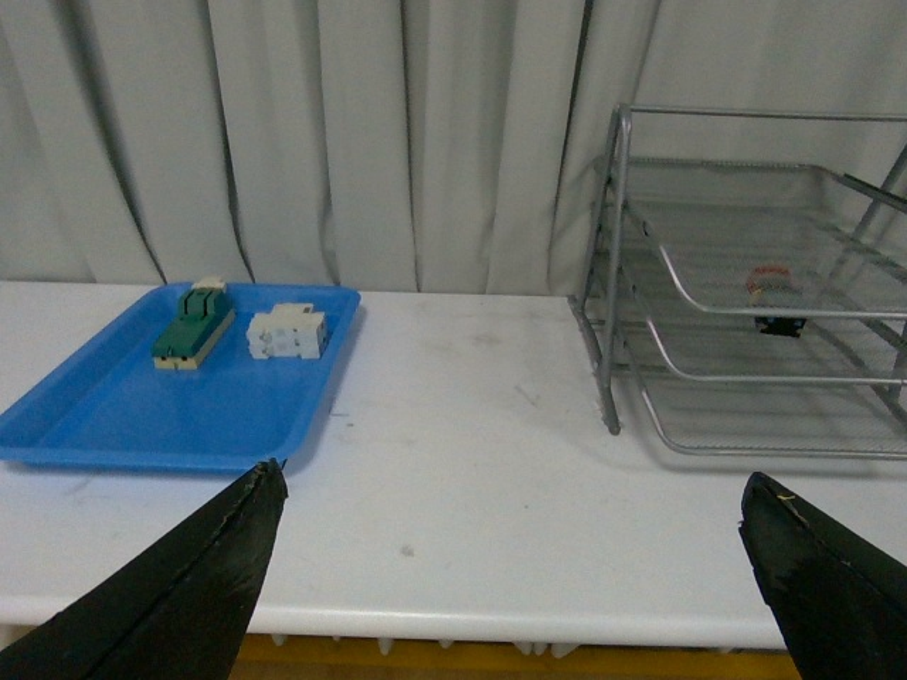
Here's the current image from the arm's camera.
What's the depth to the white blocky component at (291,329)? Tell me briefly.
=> Its depth is about 58.8 centimetres.
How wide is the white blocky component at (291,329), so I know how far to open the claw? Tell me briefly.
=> Approximately 8.0 centimetres.
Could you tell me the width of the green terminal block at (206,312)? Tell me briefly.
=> I'd say 5.4 centimetres.
